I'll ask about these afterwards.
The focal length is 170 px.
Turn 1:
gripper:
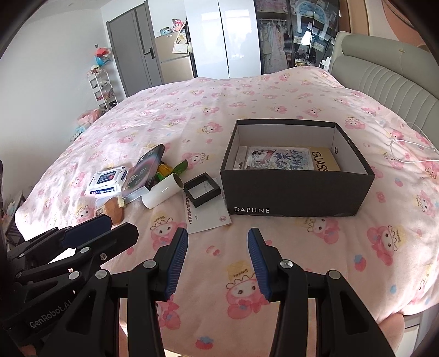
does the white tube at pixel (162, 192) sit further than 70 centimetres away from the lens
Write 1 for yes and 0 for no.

0

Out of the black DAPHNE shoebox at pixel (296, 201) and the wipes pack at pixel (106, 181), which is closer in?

The black DAPHNE shoebox

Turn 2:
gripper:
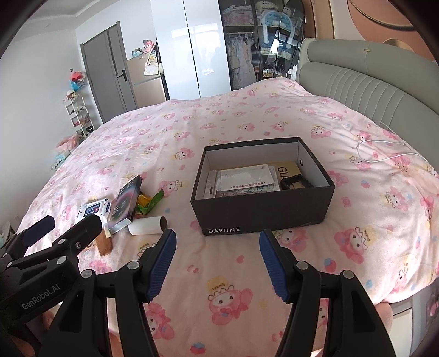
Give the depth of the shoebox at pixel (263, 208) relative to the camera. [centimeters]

32.6 centimetres

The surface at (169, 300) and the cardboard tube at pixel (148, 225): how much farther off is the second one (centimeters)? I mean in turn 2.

11.7 centimetres

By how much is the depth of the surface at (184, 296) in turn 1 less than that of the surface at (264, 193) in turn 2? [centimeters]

7.5 centimetres

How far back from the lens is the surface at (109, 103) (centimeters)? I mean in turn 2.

223.5 centimetres

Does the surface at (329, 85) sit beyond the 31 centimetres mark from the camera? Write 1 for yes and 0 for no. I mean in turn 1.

1

